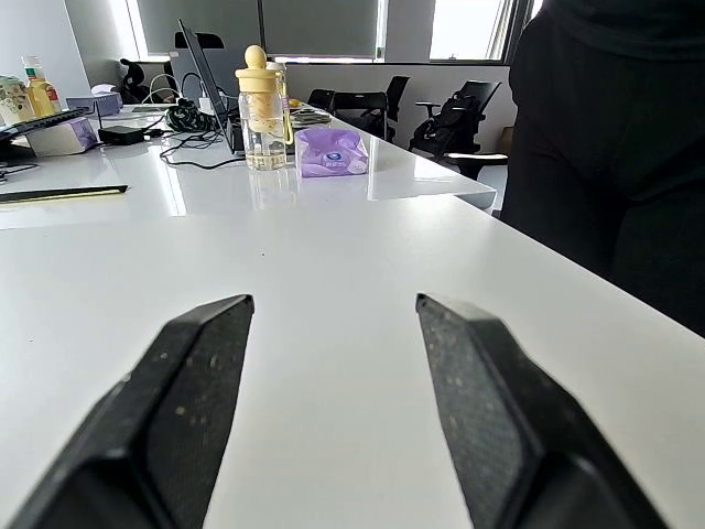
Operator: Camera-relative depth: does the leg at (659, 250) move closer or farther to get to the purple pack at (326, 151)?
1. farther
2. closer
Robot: 1.
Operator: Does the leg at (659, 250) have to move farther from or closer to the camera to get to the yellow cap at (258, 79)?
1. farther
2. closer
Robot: 1.
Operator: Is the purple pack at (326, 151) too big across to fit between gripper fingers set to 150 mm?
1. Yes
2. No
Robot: 2.
